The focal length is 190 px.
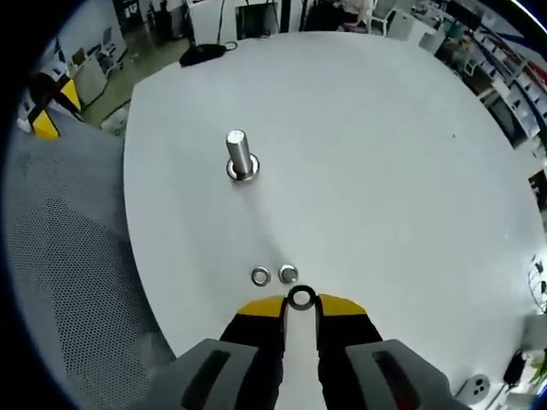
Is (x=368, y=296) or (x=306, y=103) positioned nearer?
(x=368, y=296)

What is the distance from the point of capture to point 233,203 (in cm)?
20.7

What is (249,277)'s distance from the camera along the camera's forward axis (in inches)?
7.08

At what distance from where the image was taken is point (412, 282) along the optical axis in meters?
0.170

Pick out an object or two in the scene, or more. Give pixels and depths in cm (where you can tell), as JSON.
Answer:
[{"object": "white table", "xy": [380, 156], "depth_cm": 22.9}, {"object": "threaded steel stud", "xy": [241, 156], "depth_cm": 17.4}, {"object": "small nut", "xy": [287, 273], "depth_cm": 18.0}, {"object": "washer", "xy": [302, 297]}]

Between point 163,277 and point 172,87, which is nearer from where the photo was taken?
point 163,277

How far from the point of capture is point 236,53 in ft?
1.094

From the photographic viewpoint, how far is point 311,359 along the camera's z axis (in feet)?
0.484

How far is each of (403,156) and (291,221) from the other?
195 millimetres

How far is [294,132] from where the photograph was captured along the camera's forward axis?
24.0 centimetres

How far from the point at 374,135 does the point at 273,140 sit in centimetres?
14.7

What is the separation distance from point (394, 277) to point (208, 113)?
33.2 cm

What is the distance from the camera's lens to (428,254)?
181 millimetres

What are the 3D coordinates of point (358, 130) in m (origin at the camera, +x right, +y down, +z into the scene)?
(0.118, -0.108, 0.244)

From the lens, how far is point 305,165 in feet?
0.730

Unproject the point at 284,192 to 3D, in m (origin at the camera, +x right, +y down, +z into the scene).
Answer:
(0.012, -0.013, 0.211)

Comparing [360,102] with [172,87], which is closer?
[360,102]

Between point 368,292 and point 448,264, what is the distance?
138 mm
